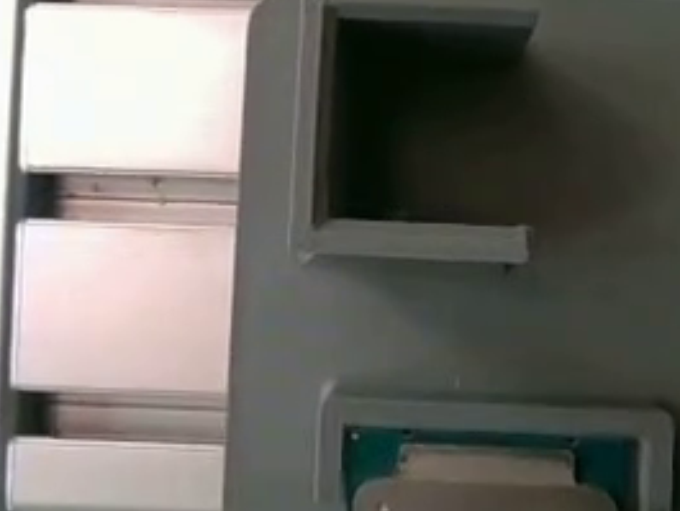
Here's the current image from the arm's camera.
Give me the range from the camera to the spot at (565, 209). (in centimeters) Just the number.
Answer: 17.6
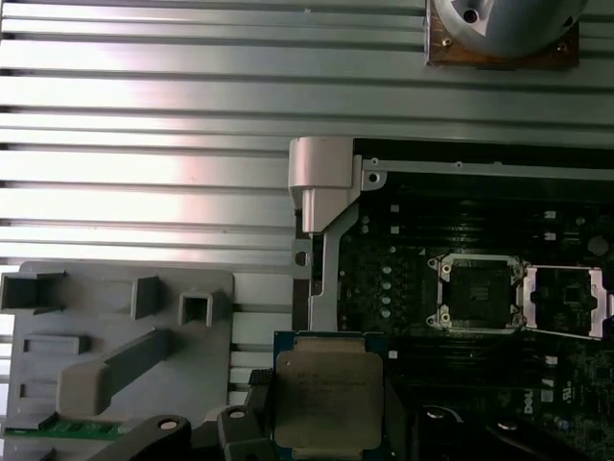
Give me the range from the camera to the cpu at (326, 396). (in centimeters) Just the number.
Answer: 14.9
